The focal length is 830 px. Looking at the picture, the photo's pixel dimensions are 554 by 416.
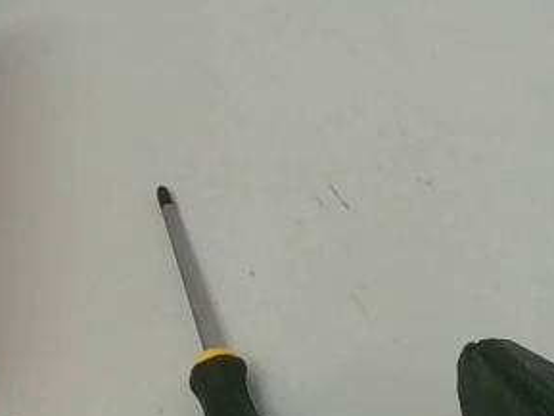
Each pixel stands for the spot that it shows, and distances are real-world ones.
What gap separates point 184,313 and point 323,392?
0.211ft

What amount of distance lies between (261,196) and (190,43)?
112 millimetres

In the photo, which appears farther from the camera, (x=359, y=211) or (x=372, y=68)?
(x=372, y=68)

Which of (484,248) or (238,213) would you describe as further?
(238,213)

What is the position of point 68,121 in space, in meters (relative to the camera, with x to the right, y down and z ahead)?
(-0.100, -0.041, 0.395)

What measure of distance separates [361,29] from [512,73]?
7.5 cm

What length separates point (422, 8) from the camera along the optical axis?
1.275ft

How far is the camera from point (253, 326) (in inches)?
11.81

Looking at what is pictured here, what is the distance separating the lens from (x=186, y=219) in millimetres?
339

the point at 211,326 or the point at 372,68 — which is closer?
the point at 211,326

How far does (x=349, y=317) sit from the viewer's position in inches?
11.58

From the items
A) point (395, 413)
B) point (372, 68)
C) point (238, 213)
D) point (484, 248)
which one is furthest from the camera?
point (372, 68)

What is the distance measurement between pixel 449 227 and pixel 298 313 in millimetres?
65

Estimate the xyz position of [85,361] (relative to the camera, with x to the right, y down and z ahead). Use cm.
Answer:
(-7.2, 5.8, 30.6)

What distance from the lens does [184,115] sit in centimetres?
37.9

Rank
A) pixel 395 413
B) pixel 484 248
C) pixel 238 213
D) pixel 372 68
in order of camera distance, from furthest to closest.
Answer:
pixel 372 68
pixel 238 213
pixel 484 248
pixel 395 413

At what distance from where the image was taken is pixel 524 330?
0.276 m

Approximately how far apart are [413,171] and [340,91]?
0.193 feet

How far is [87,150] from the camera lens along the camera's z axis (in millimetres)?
379

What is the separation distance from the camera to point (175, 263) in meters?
0.327

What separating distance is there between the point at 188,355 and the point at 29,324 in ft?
0.231

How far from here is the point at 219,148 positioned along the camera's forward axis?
361 millimetres

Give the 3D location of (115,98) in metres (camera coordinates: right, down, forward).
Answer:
(-0.078, -0.052, 0.397)
